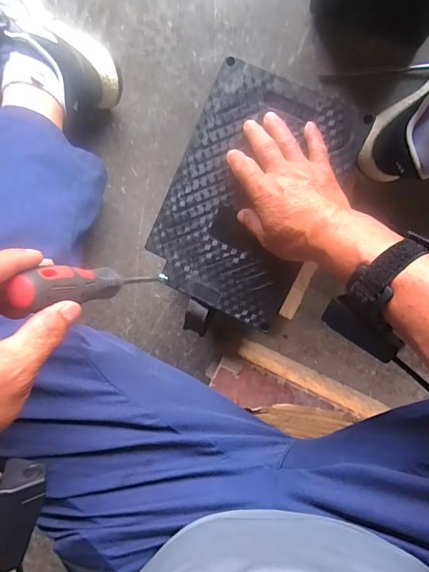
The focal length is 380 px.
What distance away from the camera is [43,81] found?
493 mm

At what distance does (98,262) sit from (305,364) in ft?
1.22

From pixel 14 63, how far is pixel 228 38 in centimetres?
29.7

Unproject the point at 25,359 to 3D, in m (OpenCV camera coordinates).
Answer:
(-0.115, 0.045, 0.230)

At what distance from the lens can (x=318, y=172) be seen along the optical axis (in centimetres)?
37.1

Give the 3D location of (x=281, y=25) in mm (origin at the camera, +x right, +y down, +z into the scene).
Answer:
(96, -374, 544)

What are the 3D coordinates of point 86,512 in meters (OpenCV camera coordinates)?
(-0.117, 0.206, 0.345)

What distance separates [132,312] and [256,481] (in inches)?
13.88

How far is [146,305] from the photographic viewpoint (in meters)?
0.62

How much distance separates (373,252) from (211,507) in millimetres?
262

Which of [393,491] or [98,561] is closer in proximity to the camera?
[393,491]

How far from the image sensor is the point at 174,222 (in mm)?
445

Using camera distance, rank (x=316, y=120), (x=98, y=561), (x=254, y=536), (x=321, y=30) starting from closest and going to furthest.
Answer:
1. (x=254, y=536)
2. (x=98, y=561)
3. (x=316, y=120)
4. (x=321, y=30)

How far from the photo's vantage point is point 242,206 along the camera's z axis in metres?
0.43

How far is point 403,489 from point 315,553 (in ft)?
0.31

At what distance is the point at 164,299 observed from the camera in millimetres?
616

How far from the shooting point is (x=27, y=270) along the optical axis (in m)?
0.25

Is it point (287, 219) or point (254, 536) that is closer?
point (254, 536)

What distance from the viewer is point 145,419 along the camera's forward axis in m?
0.37

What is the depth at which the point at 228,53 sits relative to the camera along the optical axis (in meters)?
0.56

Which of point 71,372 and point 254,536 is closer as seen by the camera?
point 254,536

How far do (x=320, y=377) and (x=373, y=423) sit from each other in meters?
0.17

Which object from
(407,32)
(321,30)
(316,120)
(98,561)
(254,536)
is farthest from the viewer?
(321,30)
